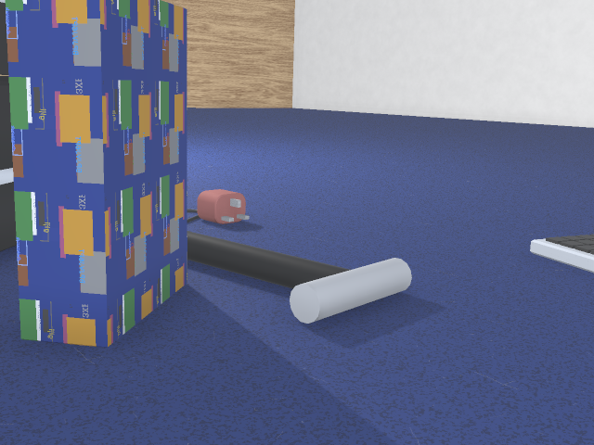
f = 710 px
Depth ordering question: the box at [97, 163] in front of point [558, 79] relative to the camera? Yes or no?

yes

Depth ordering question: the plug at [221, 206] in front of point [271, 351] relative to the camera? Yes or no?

no

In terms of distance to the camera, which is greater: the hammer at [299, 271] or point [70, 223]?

the hammer at [299, 271]

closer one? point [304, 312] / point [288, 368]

point [288, 368]

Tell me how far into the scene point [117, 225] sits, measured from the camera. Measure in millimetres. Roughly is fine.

approx. 426 mm

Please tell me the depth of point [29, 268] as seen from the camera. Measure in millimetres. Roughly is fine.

approx. 422 mm

